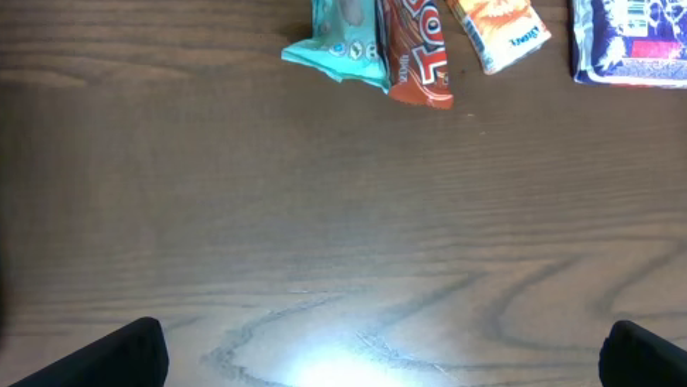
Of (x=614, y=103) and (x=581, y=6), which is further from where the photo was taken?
(x=614, y=103)

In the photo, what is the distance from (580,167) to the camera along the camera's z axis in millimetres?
365

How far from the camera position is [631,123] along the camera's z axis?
1.206 ft

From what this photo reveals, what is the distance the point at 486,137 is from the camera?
0.364 meters

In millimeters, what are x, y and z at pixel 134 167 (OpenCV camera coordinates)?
(-155, -20, 355)

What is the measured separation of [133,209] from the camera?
1.161ft

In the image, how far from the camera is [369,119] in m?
0.362

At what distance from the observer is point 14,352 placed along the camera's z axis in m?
0.348

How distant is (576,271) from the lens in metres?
0.362

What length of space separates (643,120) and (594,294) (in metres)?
0.153

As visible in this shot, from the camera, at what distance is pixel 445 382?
357 mm

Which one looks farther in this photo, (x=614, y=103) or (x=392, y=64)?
(x=614, y=103)

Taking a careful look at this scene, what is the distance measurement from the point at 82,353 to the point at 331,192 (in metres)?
0.281

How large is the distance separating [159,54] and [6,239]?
173mm

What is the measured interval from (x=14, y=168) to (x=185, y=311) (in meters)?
0.162

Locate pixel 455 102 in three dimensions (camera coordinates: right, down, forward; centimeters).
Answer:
(9.1, -7.4, 36.4)

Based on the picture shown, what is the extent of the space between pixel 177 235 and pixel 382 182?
6.27 inches

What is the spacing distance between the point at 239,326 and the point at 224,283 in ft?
0.114

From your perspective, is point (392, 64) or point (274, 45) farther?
point (274, 45)

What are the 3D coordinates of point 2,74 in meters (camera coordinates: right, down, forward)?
(-0.250, -0.088, 0.354)

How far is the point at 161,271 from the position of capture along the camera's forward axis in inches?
13.90
